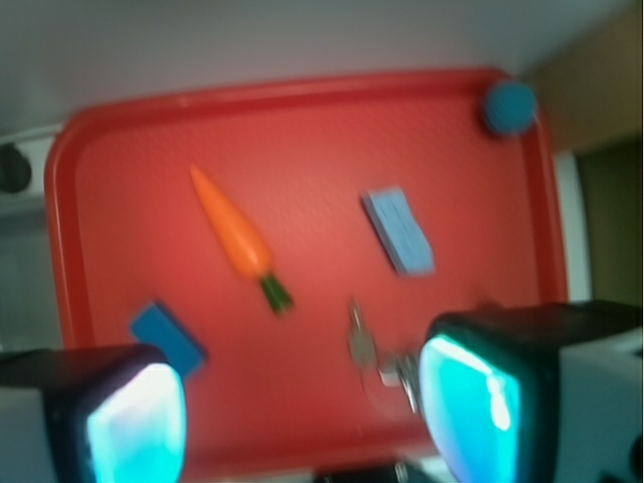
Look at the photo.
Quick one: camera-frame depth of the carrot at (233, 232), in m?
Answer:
0.25 m
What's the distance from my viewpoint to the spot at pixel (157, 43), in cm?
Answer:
19 cm
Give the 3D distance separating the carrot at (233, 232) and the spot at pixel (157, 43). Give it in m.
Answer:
0.13 m
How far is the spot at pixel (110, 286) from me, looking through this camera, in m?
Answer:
0.25 m
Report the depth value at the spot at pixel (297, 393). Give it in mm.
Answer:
263 mm
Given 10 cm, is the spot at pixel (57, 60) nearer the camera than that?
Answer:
no
